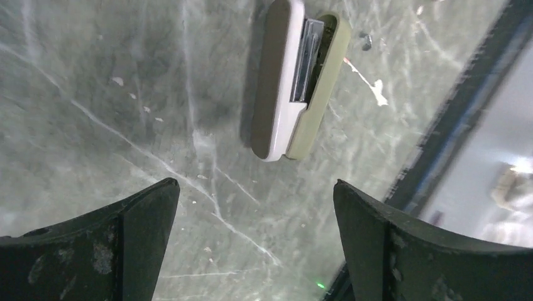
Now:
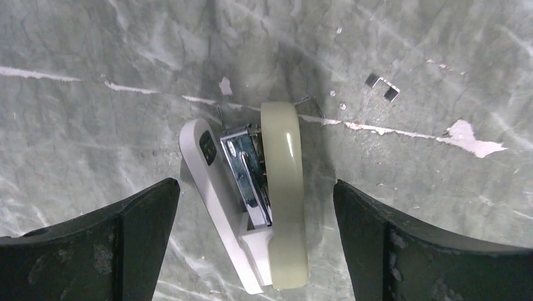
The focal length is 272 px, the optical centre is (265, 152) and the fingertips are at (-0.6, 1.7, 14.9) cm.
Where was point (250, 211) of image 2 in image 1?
[296, 86]
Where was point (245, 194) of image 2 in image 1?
[300, 70]
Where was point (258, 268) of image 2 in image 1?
[284, 136]
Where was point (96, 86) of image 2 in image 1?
out of view
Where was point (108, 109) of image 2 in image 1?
out of view
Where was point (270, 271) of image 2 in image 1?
[290, 139]
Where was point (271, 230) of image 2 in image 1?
[305, 106]
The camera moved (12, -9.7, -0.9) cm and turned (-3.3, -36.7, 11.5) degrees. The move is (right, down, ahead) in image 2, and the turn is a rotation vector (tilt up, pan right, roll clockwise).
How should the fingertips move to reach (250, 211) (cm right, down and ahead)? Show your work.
Match in image 1: (296, 86)
Lens distortion: small
With the camera's turn undone = (296, 86) rotated by (3.3, 36.7, -11.5) degrees = (497, 14)
Shift in x = 497 − 250 = 247 px
Pixels from centre = 497 − 265 = 232 px
Depth = (focal length × move right − pixels from centre × move ahead) ÷ shift = (272 × 12 − 232 × (-0.9)) ÷ 247 = (3264 − (-208.8)) ÷ 247 = 3472.8 ÷ 247 = 14.1 cm
Right of the camera = (x − centre x) × depth ÷ focal length = (250 − 265) × 14.1 ÷ 272 = -0.8 cm
Down from the camera = (y − centre y) × depth ÷ focal length = (211 − 152) × 14.1 ÷ 272 = 3.1 cm
Offset = (right, down, depth) − fingertips = (-0.8, 3.1, 14.1) − (-0.6, 1.7, 14.9) = (-0.2, 1.4, -0.8) cm
Between the fingers? yes
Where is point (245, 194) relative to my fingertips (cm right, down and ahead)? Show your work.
Match in image 1: (300, 70)
Lens distortion: small
With the camera's turn undone = (300, 70) rotated by (3.3, 36.7, -11.5) degrees = (500, -10)
Shift in x = 500 − 245 = 255 px
Pixels from centre = 500 − 265 = 235 px
Depth = (focal length × move right − pixels from centre × move ahead) ÷ shift = (272 × 12 − 235 × (-0.9)) ÷ 255 = (3264 − (-211.5)) ÷ 255 = 3475.5 ÷ 255 = 13.6 cm
Right of the camera = (x − centre x) × depth ÷ focal length = (245 − 265) × 13.6 ÷ 272 = -1.0 cm
Down from the camera = (y − centre y) × depth ÷ focal length = (194 − 152) × 13.6 ÷ 272 = 2.1 cm
Offset = (right, down, depth) − fingertips = (-1.0, 2.1, 13.6) − (-0.6, 1.7, 14.9) = (-0.4, 0.4, -1.3) cm
Between the fingers? yes
